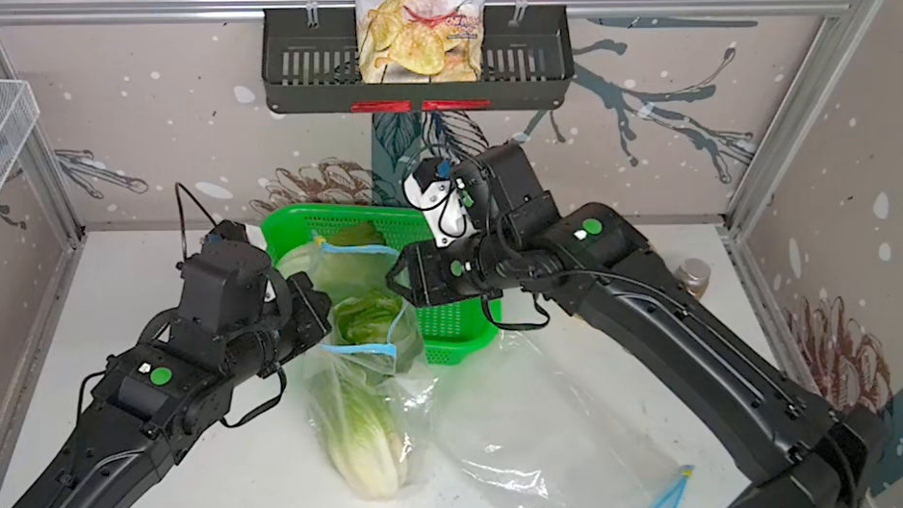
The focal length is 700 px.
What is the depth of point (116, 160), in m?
1.19
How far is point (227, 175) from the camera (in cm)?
121.7
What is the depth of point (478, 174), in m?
0.59
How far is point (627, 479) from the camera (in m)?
0.91
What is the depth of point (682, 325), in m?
0.51
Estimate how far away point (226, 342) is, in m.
0.55
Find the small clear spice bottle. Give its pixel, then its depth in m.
(695, 275), 1.016 m
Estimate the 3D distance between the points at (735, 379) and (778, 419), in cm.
3.6
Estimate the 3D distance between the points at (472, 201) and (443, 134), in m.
0.59
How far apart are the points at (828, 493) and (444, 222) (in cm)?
37.9
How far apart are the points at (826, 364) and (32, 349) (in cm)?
123.8
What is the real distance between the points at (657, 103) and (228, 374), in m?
0.90
